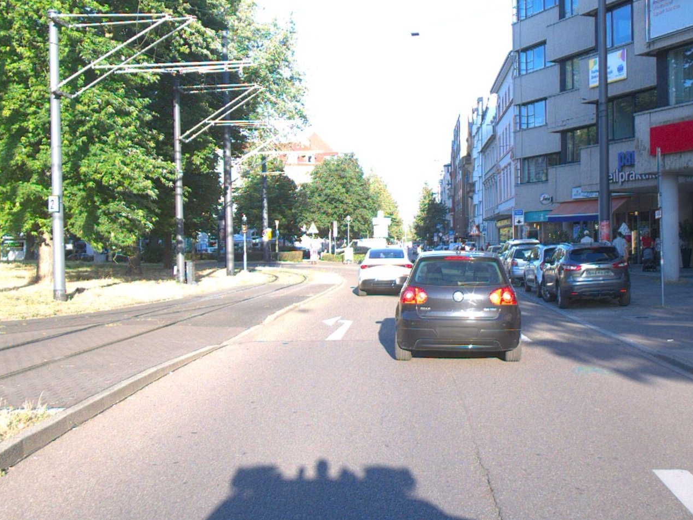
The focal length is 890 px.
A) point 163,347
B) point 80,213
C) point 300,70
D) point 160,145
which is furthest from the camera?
point 300,70

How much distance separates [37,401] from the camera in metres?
8.64

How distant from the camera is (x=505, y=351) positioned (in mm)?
11215

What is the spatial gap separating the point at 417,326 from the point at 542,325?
7.07m

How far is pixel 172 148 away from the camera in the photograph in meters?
35.6

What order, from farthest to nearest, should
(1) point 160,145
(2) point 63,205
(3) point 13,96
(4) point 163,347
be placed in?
1. (1) point 160,145
2. (3) point 13,96
3. (2) point 63,205
4. (4) point 163,347

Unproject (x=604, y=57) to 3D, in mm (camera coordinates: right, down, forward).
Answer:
(10399, -7773, 35142)

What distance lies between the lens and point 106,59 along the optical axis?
86.4 feet

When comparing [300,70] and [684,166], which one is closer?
[684,166]

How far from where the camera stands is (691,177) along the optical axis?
111 feet

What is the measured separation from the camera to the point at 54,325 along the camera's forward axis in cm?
1811

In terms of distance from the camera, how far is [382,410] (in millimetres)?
8623

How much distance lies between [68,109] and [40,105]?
955 mm

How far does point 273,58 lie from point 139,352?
49981 mm

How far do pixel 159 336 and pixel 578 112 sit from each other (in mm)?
37680

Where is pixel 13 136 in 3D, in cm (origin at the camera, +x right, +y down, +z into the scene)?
(-969, -343, 2621)

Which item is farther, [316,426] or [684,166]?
[684,166]

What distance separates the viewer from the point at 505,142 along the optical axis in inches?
3050

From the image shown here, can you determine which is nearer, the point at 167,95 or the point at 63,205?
the point at 63,205

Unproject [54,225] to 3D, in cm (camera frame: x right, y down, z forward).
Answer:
(-856, -95, 2638)

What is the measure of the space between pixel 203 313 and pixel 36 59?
9.87 metres

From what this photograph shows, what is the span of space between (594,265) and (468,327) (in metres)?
11.5

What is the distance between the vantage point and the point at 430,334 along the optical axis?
11176 mm
